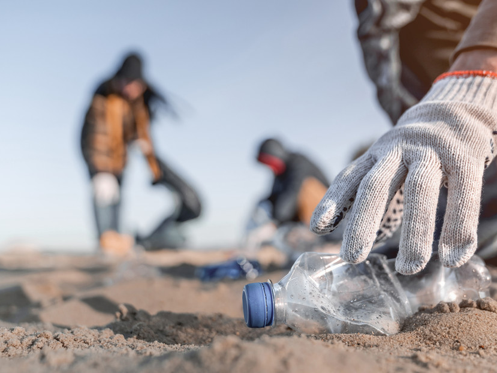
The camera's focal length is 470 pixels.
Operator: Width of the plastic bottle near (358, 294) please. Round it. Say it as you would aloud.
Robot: five centimetres
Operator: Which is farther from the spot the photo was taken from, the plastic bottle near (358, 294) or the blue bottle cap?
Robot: the plastic bottle
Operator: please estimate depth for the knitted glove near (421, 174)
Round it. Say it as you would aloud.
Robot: thirty-two centimetres
